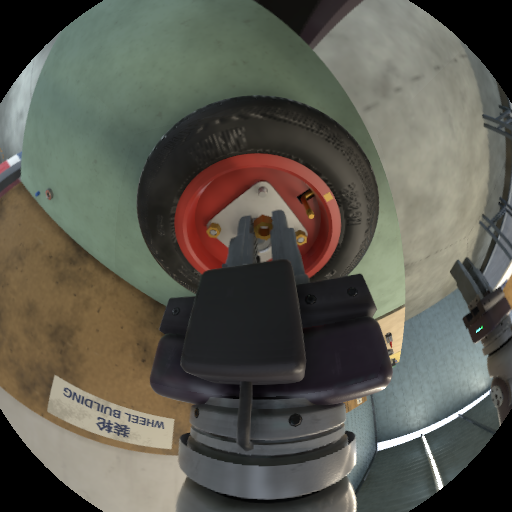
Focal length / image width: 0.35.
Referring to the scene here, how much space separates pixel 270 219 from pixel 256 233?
17mm

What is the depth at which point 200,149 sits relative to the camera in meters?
0.153

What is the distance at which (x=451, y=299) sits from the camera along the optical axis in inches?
82.84

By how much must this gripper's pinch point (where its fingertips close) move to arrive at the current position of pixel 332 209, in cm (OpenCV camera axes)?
(8.6, -3.1, 4.5)

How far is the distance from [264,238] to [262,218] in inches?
0.70

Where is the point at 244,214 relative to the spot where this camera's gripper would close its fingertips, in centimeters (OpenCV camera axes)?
(-2.3, -3.0, 8.1)

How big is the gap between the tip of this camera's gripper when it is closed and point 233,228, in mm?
106

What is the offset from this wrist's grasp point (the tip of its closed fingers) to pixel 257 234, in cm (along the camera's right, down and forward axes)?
(-0.6, 0.8, -0.5)

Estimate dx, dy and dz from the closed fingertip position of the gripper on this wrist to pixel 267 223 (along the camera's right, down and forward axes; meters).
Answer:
(0.002, 0.000, -0.013)

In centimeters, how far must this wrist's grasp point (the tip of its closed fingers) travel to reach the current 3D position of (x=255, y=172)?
9.1

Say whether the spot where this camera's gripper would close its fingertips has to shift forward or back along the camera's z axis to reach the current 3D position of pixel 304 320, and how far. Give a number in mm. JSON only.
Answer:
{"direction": "back", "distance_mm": 95}

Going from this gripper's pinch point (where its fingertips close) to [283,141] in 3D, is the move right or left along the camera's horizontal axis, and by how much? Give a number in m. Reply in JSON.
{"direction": "right", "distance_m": 0.019}

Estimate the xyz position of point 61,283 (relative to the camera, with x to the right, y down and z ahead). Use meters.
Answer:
(-0.528, 0.075, 0.276)

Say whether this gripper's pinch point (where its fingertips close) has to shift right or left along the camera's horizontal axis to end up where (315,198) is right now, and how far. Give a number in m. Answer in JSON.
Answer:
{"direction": "right", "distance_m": 0.073}

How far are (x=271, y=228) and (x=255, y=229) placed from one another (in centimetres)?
1.3

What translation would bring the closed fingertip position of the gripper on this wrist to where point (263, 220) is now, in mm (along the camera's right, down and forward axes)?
(-1, -3, -11)

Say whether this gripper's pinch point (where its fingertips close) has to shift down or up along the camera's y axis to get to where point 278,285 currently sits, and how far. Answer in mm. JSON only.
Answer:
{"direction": "down", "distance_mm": 34}

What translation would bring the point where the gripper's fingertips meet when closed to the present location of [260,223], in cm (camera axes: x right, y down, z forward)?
(-0.4, 0.0, -1.2)

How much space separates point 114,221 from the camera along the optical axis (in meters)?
0.314

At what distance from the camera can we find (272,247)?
0.112 meters
